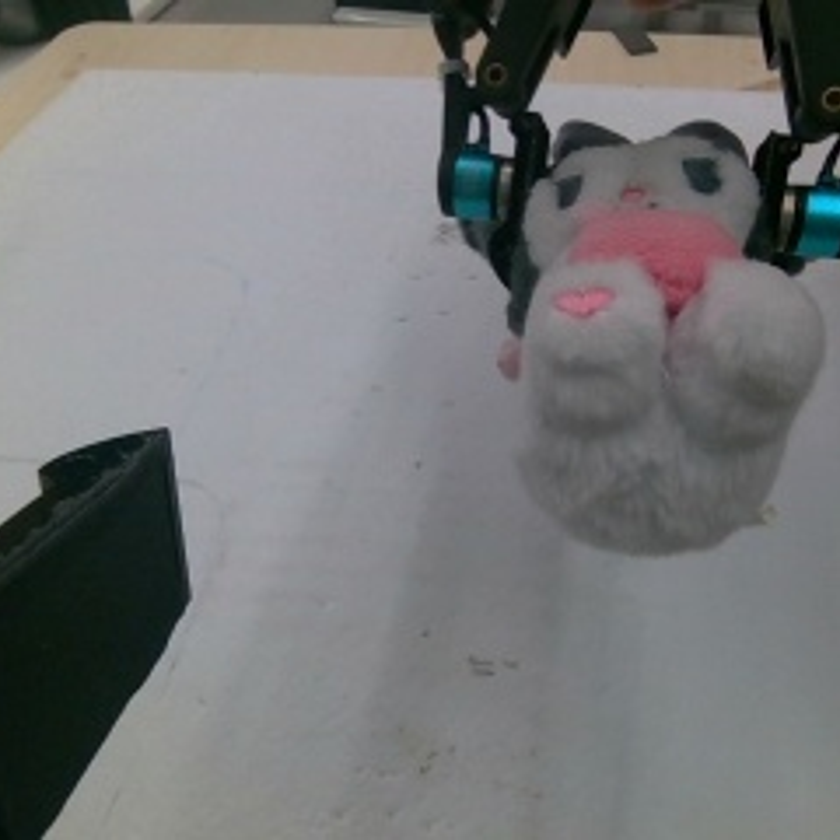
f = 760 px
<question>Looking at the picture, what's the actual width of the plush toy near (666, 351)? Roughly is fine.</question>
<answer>That'd be about 5 cm.</answer>
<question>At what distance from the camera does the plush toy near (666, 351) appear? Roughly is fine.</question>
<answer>Approximately 12 cm.</answer>
